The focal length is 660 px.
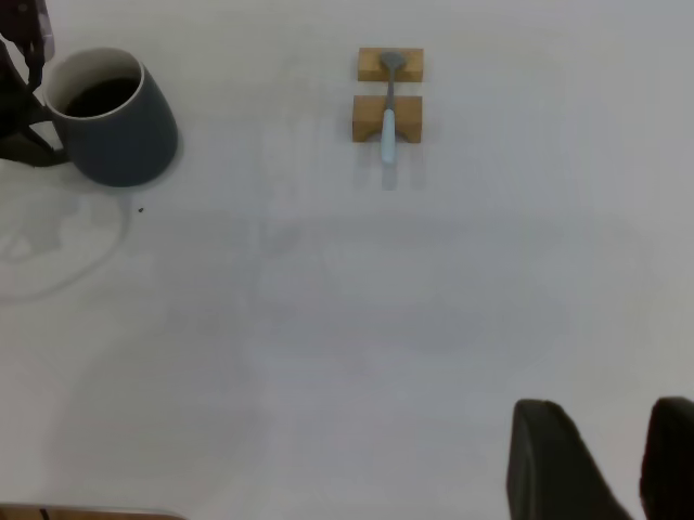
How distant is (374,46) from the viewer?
0.647 meters

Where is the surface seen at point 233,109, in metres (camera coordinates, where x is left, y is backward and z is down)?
(0.100, -0.613, -0.145)

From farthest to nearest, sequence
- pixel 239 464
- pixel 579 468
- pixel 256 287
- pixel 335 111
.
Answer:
pixel 335 111
pixel 256 287
pixel 239 464
pixel 579 468

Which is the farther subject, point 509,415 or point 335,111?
point 335,111

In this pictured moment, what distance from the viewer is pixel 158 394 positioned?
1.616 ft

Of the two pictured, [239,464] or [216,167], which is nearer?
[239,464]

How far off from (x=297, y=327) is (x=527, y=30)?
1.247ft

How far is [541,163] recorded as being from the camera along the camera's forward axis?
0.583m

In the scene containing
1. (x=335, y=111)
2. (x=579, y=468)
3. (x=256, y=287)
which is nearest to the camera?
(x=579, y=468)

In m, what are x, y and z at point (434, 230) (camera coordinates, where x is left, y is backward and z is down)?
(-0.078, -0.553, -0.030)

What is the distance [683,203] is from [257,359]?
37.8cm

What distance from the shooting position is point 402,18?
0.663 meters

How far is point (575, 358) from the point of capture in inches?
19.73

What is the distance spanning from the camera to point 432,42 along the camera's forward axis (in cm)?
64.8

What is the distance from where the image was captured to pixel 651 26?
25.73 inches

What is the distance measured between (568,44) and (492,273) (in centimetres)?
26.5

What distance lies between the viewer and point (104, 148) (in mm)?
523

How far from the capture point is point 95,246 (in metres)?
0.551

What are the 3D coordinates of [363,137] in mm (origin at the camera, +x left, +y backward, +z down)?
(-20, -593, -116)

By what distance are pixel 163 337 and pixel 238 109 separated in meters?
0.228

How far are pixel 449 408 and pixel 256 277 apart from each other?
18.4 centimetres

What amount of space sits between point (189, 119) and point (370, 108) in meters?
0.168
